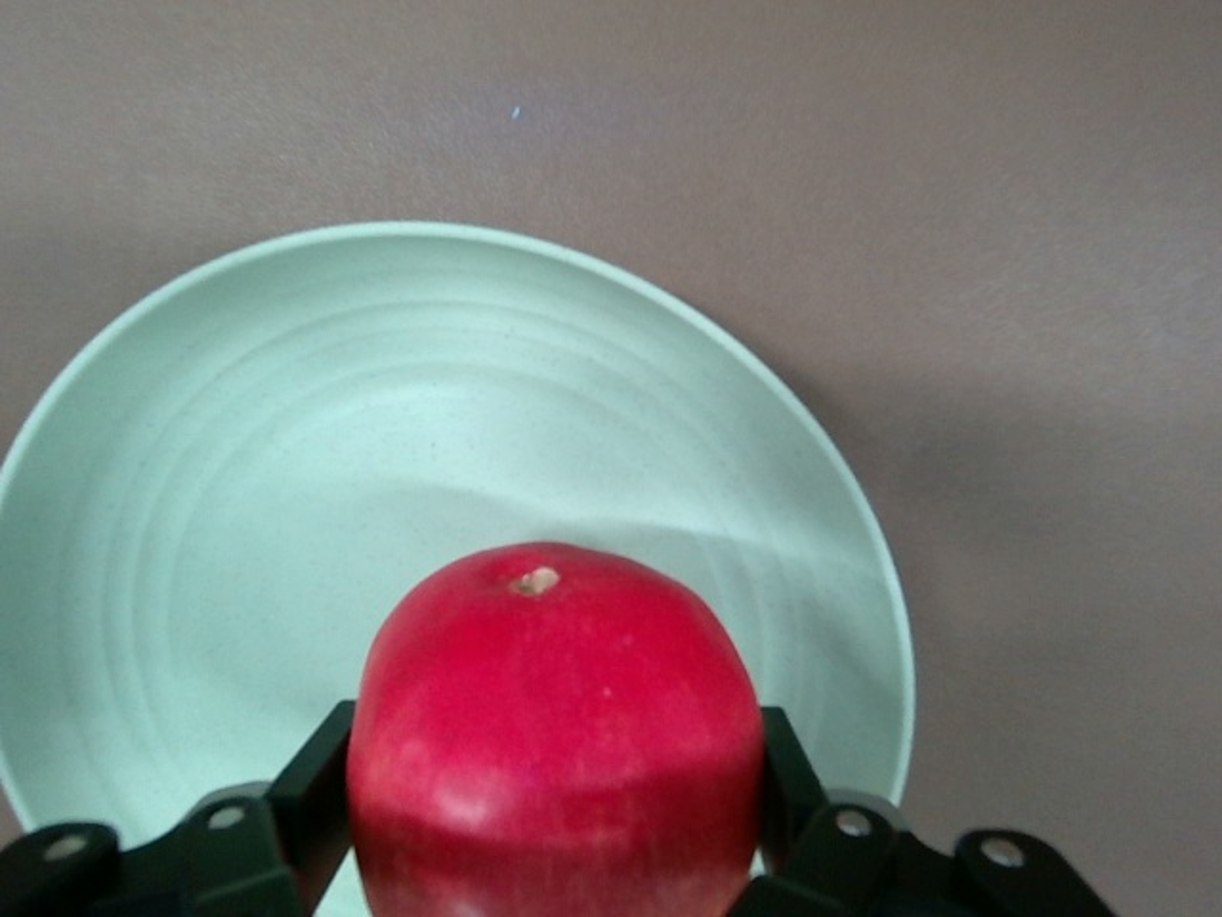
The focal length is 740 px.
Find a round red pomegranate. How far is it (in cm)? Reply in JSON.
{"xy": [558, 749], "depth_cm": 10.7}
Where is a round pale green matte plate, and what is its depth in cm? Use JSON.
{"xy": [346, 409], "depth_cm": 17.9}
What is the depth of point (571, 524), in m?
0.182
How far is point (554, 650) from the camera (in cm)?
11.5
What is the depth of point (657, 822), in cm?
10.9
